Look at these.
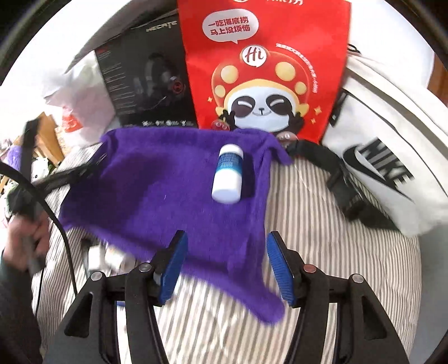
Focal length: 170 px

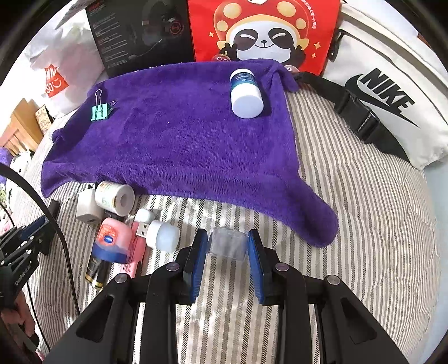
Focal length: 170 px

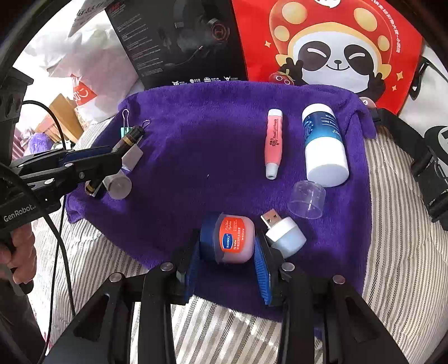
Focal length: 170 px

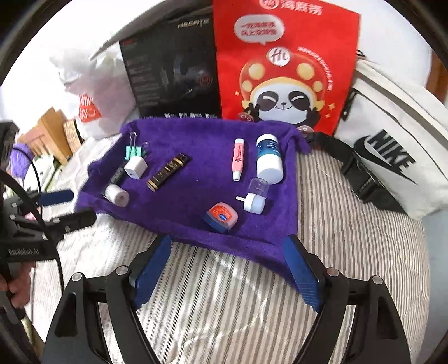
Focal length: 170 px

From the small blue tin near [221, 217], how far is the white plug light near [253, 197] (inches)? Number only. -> 1.8
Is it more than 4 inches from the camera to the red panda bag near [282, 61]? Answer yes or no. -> yes
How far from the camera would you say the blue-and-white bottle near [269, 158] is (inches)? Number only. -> 8.8
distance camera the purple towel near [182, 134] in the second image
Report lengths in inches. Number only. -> 7.2
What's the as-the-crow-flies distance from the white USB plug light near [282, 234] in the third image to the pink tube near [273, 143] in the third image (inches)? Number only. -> 3.3
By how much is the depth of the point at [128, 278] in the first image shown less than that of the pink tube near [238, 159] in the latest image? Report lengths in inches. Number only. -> 7.6
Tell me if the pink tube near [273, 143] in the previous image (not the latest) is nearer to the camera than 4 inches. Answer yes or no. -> no
